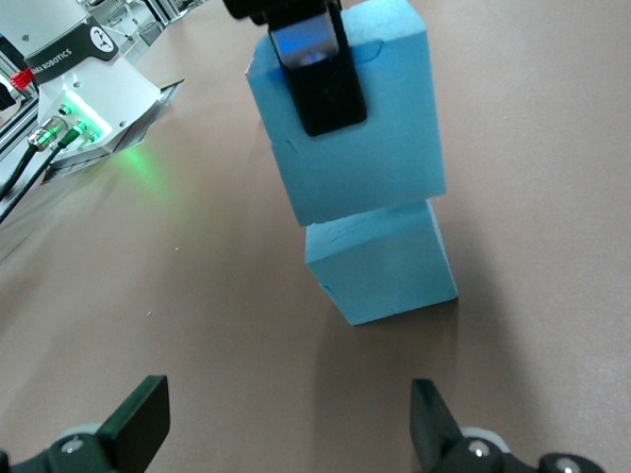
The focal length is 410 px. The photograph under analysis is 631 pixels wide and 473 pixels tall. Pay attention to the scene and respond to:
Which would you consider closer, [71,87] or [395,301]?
[395,301]

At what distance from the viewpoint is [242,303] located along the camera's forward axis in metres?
0.292

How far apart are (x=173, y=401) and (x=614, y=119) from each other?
332 mm

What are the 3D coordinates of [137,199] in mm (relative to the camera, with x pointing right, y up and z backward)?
(-209, 44, -486)

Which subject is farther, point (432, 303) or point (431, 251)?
point (432, 303)

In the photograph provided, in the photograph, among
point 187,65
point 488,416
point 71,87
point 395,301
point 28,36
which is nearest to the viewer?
point 488,416

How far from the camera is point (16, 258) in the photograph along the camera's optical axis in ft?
1.716

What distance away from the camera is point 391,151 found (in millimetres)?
158

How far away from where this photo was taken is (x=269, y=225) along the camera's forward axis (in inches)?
13.37

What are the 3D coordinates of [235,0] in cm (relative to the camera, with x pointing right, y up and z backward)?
(-2.2, 6.5, -11.2)

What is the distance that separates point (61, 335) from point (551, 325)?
0.381m

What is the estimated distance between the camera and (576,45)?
32.5cm

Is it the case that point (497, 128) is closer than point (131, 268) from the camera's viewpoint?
Yes

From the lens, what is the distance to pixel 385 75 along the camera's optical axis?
13.8 centimetres

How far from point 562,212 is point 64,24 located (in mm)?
643

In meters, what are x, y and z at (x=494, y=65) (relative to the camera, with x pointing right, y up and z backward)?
(0.156, 0.150, -0.355)

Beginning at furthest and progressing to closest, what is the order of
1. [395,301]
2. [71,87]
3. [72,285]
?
[71,87], [72,285], [395,301]

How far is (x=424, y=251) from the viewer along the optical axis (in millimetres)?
197

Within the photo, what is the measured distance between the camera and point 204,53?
80.1 centimetres

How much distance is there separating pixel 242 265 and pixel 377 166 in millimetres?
184

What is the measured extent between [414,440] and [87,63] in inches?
26.01

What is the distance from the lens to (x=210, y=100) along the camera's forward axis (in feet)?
1.993
